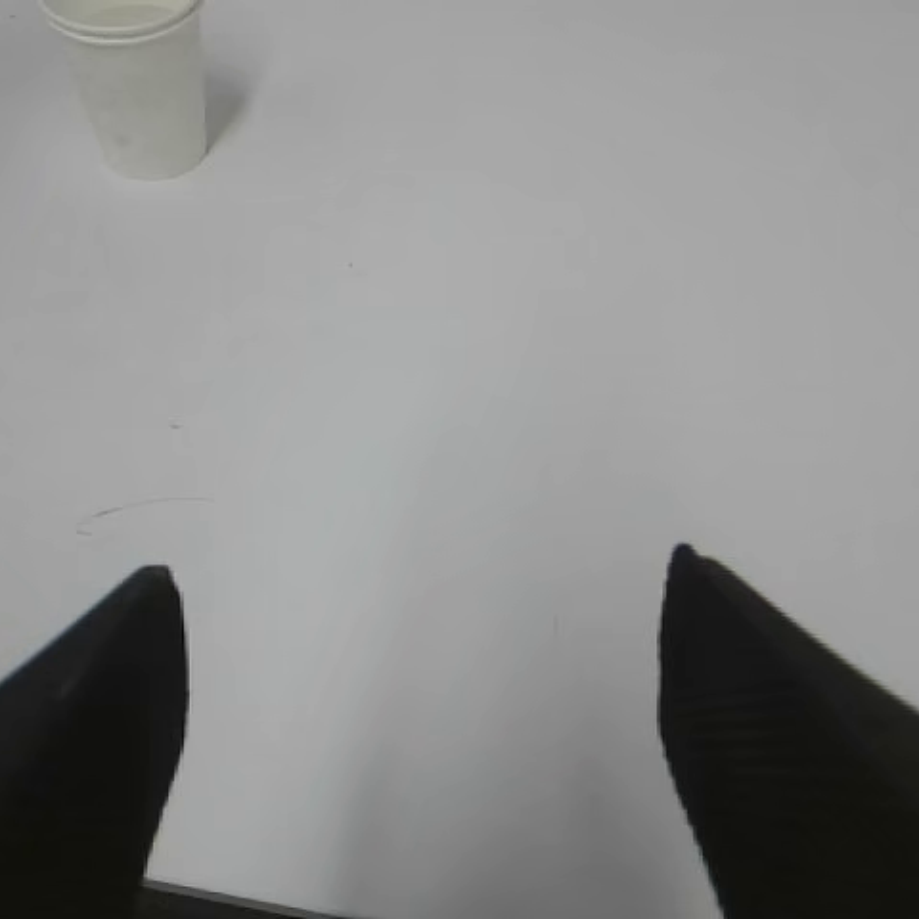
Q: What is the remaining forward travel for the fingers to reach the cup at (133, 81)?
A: approximately 361mm
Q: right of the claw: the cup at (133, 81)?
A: no
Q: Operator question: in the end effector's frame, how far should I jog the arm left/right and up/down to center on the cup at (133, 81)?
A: left 125mm and up 37mm
